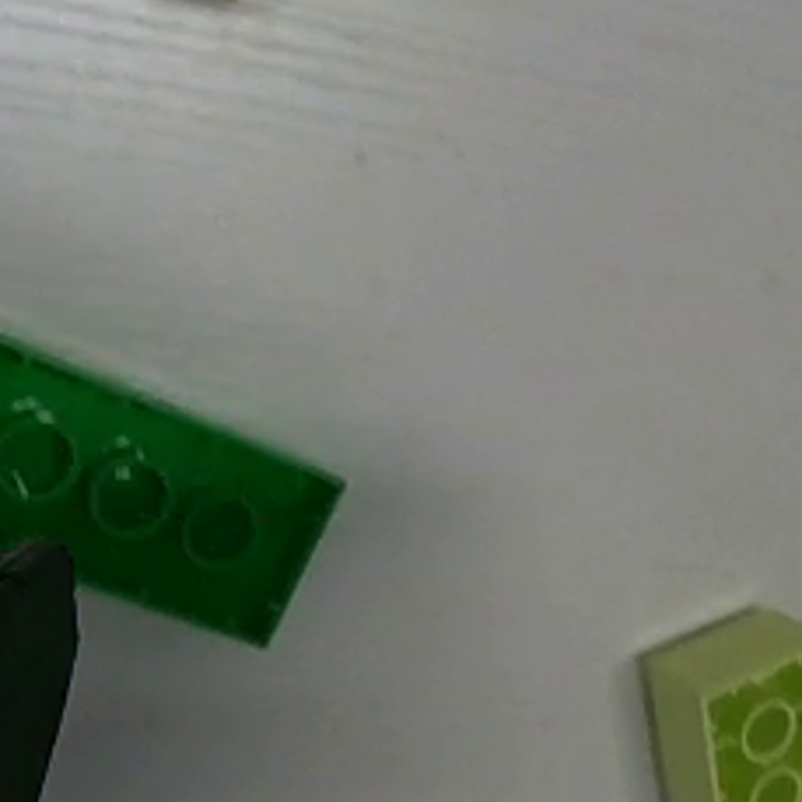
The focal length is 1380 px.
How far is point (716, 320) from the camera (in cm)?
27.1
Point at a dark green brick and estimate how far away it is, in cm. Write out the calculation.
Pixel: (176, 513)
Edge pixels: (82, 583), (158, 402)
Span in pixels = √((158 - 82)² + (583 - 402)²) = 196 px
True span ≈ 3.1 cm
Depth = focal length · true span / span in pixels = 1380 · 3.1 / 196 = 21.8 cm
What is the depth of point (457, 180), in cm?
23.9
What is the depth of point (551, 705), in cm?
27.4
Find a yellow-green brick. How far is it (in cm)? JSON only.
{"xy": [744, 688], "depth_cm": 26.9}
